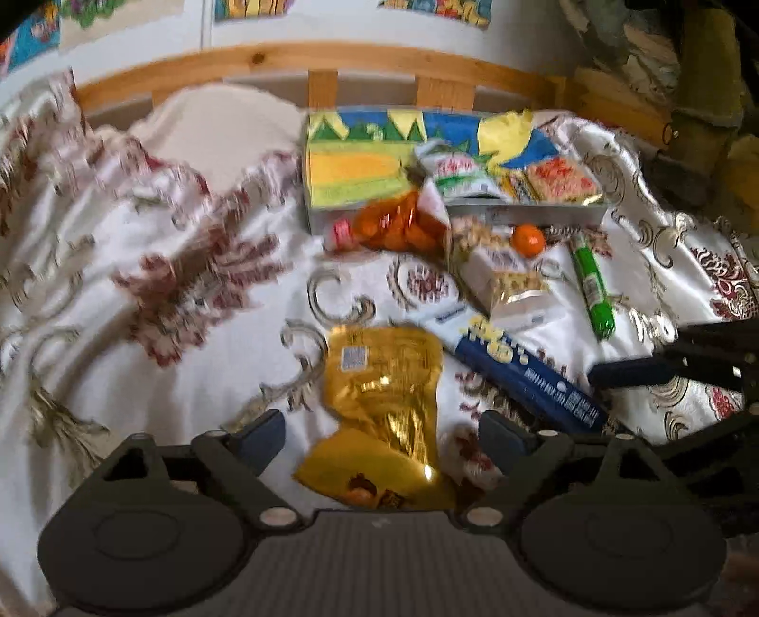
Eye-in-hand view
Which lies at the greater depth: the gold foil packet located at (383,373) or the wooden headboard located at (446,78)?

The wooden headboard.

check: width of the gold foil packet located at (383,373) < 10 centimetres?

Yes.

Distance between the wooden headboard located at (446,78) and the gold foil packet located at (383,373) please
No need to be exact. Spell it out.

Fifty-nine centimetres.

